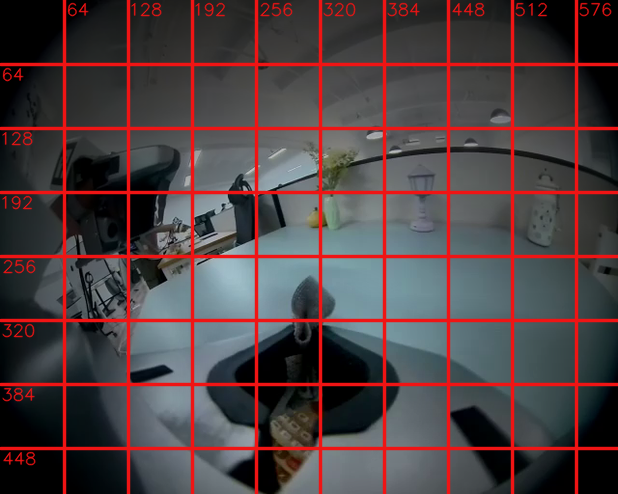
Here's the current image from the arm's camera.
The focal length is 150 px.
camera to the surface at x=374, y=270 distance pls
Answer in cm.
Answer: 25.7 cm
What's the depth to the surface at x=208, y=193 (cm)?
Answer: 438.1 cm
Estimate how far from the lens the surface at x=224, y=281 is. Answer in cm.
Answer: 35.1 cm
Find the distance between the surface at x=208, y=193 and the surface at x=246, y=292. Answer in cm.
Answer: 576.2 cm
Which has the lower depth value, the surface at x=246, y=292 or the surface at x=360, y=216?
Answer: The surface at x=246, y=292
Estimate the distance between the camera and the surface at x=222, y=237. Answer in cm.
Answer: 122.1 cm
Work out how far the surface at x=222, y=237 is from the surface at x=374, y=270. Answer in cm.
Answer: 133.7 cm
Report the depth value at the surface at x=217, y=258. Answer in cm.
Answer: 57.8 cm
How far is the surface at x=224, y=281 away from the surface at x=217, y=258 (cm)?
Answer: 29.1 cm
